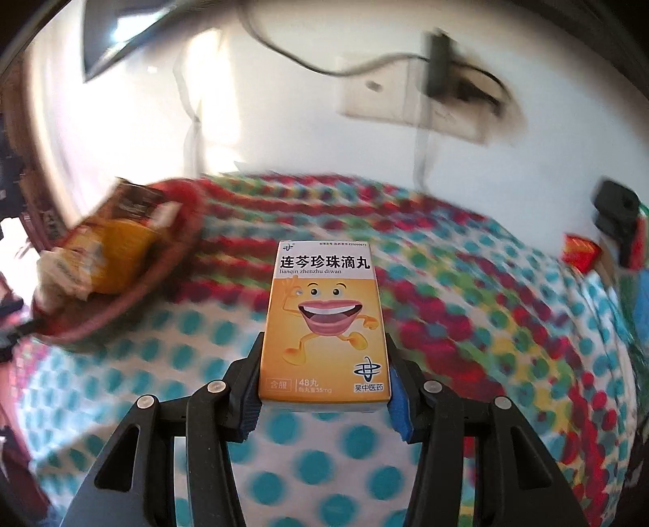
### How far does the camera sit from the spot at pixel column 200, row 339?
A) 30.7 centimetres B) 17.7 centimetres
B

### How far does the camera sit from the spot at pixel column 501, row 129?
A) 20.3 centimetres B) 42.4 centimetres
A

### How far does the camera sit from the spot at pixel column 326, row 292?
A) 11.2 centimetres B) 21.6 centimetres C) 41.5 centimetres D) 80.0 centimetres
A

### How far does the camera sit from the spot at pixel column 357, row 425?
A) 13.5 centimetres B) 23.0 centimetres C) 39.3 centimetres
A

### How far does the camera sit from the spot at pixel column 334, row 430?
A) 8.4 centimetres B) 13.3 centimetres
B

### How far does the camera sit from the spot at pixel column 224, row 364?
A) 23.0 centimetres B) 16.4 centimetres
B

